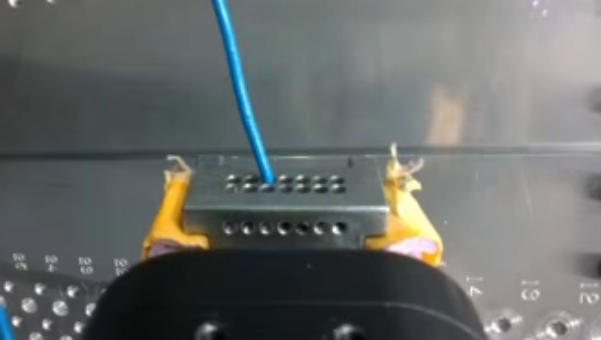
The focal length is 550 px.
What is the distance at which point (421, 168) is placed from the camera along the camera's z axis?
0.236m

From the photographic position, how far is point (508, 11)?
0.211 metres

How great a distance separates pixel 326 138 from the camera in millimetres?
245

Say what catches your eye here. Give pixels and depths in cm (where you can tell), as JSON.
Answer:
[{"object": "blue cable", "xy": [234, 63]}, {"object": "metal connector", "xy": [280, 204], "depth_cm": 11.5}]

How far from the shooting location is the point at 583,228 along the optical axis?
0.734 feet

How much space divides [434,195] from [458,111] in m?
0.037

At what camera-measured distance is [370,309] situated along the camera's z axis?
0.257ft

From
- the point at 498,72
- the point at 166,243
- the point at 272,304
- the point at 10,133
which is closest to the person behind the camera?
the point at 272,304

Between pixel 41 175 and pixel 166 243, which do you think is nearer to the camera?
pixel 166 243

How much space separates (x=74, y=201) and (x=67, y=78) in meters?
0.059

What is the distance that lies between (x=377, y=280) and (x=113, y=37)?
200 millimetres

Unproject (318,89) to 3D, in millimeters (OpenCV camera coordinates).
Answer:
(8, -35, 240)

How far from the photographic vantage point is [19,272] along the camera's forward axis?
0.949 feet

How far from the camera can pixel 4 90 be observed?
267 mm

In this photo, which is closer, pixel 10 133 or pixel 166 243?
pixel 166 243

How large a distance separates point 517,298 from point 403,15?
128mm

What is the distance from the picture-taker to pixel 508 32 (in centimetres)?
21.3

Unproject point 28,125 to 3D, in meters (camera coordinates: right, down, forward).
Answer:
(-0.133, -0.021, 0.268)
